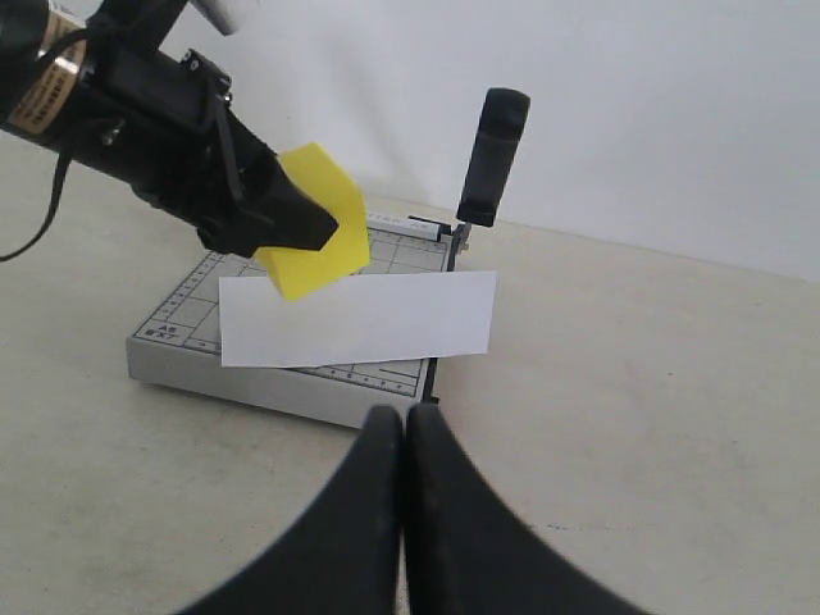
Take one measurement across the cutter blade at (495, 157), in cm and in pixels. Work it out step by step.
Physical size ≈ 1.8 cm
Edge pixels: (471, 150), (512, 162)
Size in pixels = sqrt((512 - 471)^2 + (162 - 150)^2) = 43 px
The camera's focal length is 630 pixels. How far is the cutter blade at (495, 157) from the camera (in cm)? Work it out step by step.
Distance = focal length * physical size / size in pixels = 630 * 1.8 / 43 = 26.4 cm
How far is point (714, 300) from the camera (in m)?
0.595
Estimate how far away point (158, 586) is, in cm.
28.7
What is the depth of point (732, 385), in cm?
48.2
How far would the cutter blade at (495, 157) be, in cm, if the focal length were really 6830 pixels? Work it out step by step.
Distance = focal length * physical size / size in pixels = 6830 * 1.8 / 43 = 285.9 cm
